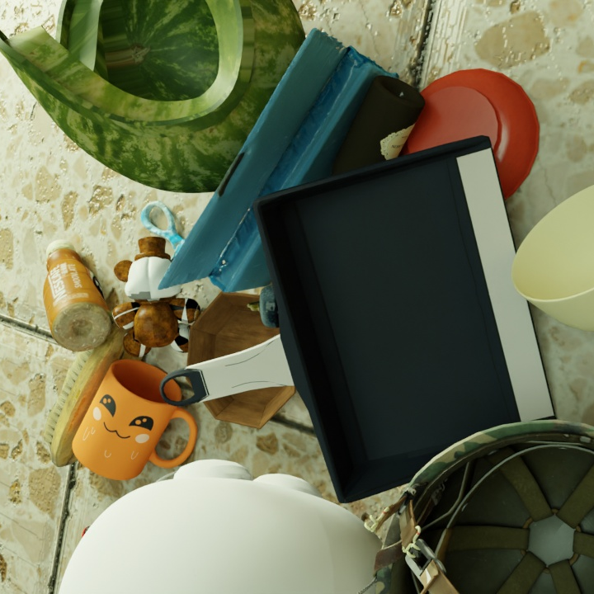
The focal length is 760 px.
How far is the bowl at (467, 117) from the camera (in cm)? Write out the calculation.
Opposite edges: (420, 93), (538, 147)
Physical size ≈ 10.6 cm
Size in the image = √((538 - 420)² + (147 - 93)²) = 130 px
Distance = focal length · physical size / size in the image = 760 · 10.6 / 130 = 62.0 cm
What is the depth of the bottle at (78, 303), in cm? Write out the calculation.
Opposite edges: (51, 241), (92, 349)
Physical size ≈ 12.1 cm
Size in the image = √((92 - 51)² + (349 - 241)²) = 116 px
Distance = focal length · physical size / size in the image = 760 · 12.1 / 116 = 79.3 cm
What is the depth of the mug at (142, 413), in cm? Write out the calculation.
Opposite edges: (74, 436), (197, 436)
Physical size ≈ 12.6 cm
Size in the image = 197 - 74 = 123 px
Distance = focal length · physical size / size in the image = 760 · 12.6 / 123 = 77.9 cm
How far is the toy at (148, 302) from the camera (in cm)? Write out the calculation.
Opposite edges: (143, 237), (143, 356)
Physical size ≈ 11.9 cm
Size in the image = 356 - 237 = 119 px
Distance = focal length · physical size / size in the image = 760 · 11.9 / 119 = 76.0 cm
